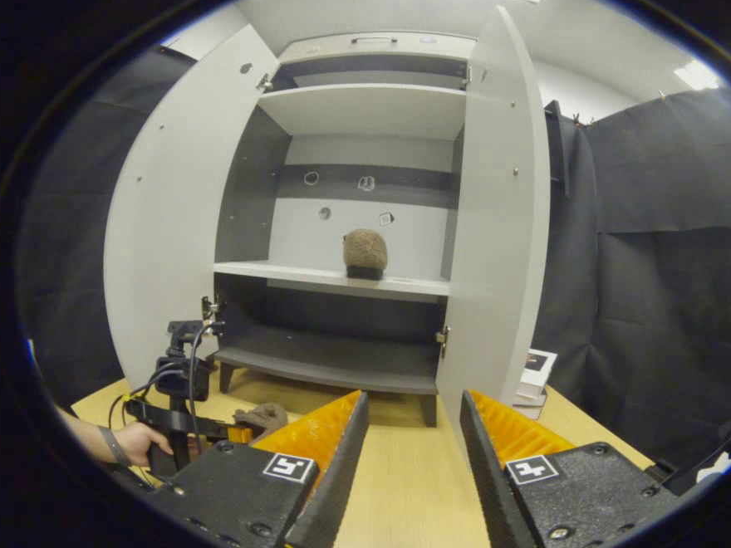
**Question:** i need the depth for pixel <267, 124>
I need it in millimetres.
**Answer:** That's 564 millimetres.

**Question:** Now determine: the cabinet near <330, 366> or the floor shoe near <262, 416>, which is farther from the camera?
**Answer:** My answer is the cabinet.

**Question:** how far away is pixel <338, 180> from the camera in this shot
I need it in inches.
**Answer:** The camera is 27.9 inches from pixel <338, 180>.

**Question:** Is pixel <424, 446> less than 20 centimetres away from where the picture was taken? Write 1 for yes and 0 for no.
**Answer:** 0

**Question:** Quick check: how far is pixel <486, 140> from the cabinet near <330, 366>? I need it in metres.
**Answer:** That's roughly 0.493 metres.

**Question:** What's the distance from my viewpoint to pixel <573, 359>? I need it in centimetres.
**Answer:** I'd say 84.3 centimetres.

